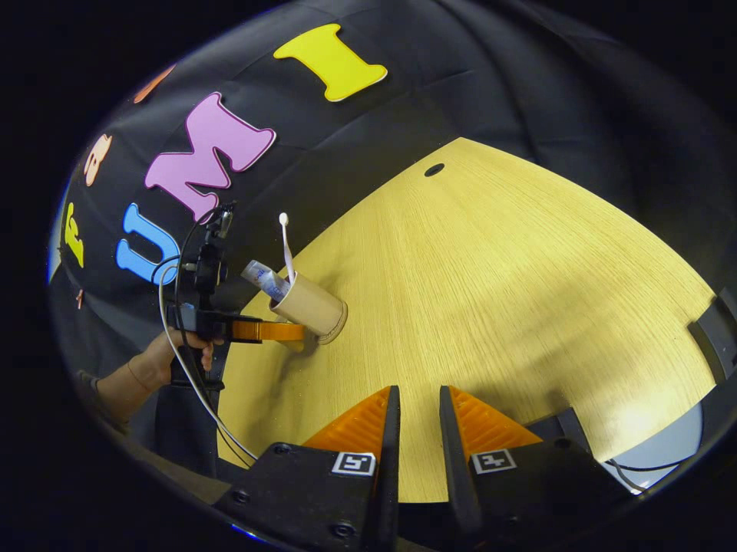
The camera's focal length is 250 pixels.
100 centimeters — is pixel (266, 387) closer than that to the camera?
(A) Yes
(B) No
A
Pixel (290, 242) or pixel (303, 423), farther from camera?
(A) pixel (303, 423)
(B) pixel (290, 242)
B
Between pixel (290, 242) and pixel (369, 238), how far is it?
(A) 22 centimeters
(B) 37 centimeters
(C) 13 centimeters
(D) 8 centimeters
B
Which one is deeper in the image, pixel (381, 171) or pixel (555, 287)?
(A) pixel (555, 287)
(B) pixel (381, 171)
B
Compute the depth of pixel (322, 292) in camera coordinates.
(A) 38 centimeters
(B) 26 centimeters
A
